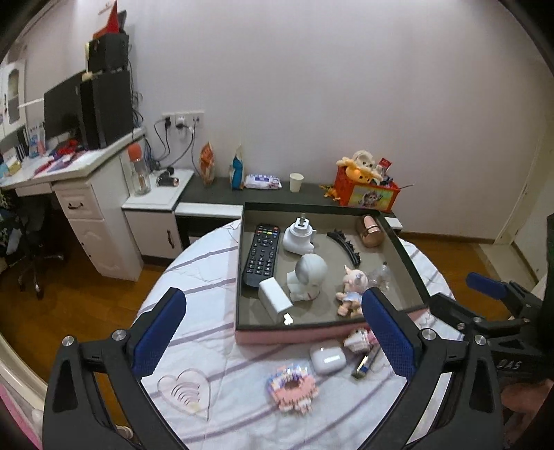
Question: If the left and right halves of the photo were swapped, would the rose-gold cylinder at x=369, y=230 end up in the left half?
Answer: yes

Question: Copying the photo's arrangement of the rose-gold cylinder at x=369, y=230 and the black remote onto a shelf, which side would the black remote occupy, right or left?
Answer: left

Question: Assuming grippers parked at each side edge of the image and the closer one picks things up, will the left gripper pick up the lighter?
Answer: no

